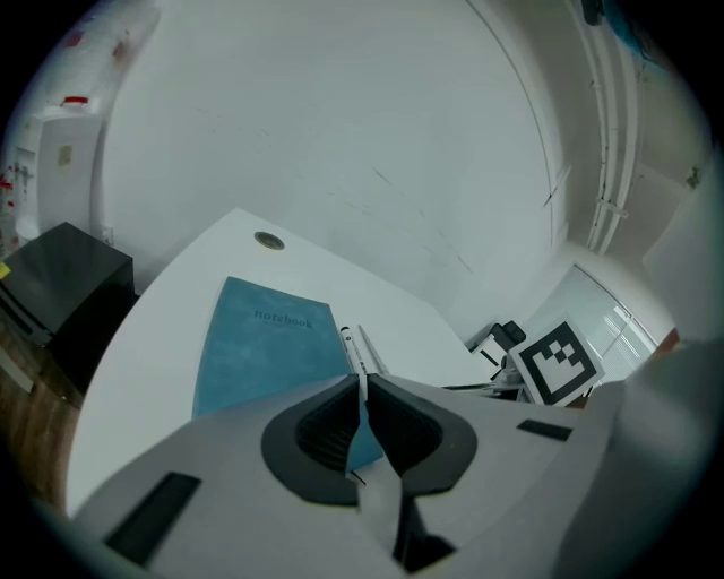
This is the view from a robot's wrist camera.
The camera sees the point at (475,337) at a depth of 2016 mm.
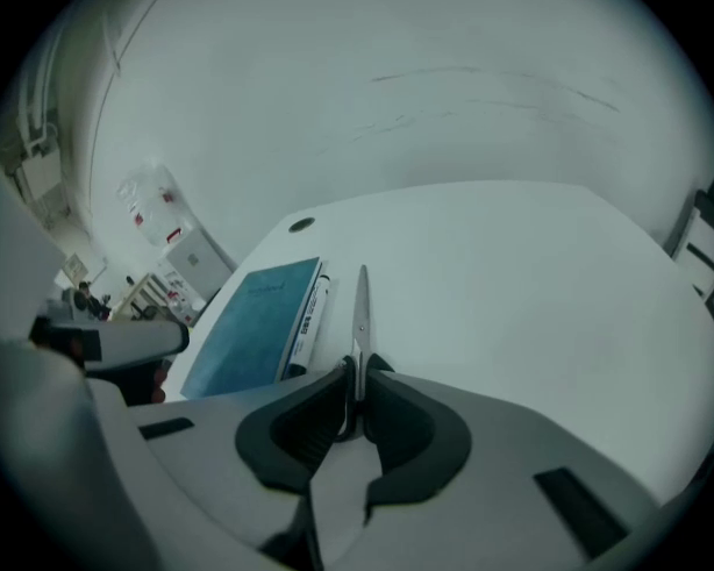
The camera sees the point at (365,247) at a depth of 258 mm.
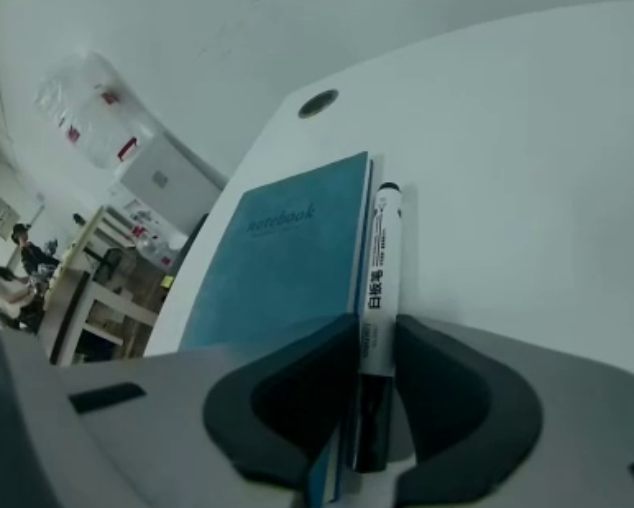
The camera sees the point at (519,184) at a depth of 109 mm.
